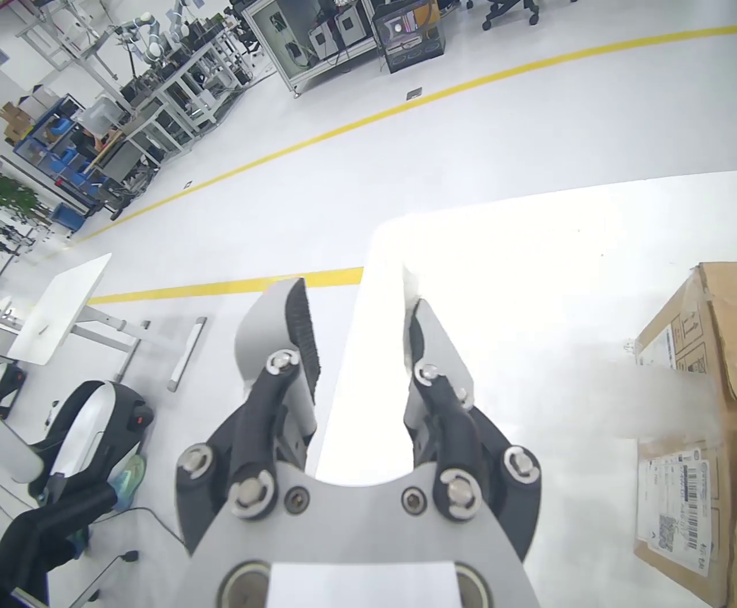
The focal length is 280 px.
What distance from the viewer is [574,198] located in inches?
17.24

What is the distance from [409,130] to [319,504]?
2.12m

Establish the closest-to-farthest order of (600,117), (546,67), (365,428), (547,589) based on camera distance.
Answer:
1. (547,589)
2. (365,428)
3. (600,117)
4. (546,67)

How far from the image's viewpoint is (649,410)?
28.5cm

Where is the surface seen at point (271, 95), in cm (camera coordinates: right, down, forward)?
(-109.9, -265.9, 333.5)

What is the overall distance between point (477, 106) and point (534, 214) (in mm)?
1608

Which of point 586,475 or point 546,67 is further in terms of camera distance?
point 546,67

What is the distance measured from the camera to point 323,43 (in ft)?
8.10

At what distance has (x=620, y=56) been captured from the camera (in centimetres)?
131.6

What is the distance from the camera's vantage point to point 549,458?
30.8 cm

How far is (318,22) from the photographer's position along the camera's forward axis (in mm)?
2389

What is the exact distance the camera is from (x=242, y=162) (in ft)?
8.90

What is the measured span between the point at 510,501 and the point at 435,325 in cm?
6.7

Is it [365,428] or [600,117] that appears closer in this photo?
[365,428]

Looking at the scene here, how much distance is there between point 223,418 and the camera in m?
1.31

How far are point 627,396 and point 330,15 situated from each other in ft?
11.35

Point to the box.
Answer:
(686,414)

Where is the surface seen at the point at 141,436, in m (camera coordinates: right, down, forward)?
(-1.192, 0.713, 1.440)
